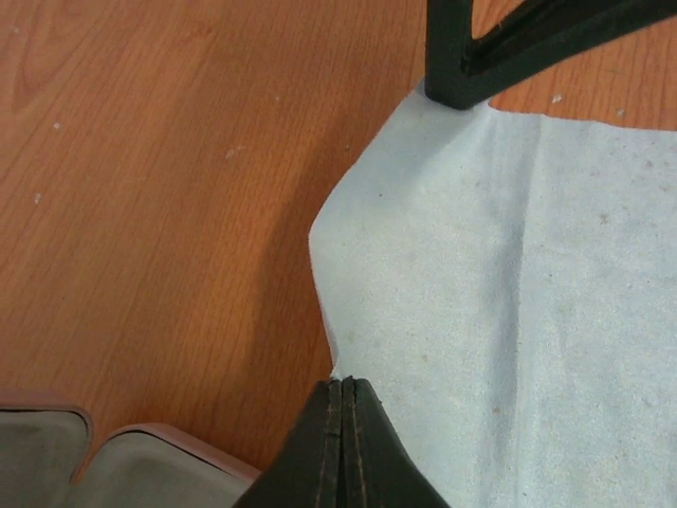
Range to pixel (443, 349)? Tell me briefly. Relative to the camera, pixel (443, 349) sits at a depth of 131mm.
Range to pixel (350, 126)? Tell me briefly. Relative to the camera, pixel (350, 126) sits at a depth of 166mm.
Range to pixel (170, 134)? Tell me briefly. Relative to the camera, pixel (170, 134) sits at a depth of 174mm.
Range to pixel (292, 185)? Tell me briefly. Relative to the camera, pixel (292, 185) sits at a depth of 160mm.
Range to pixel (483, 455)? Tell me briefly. Relative to the camera, pixel (483, 455) sits at a depth of 119mm.
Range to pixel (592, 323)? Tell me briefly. Relative to the camera, pixel (592, 323) sits at a depth of 129mm.
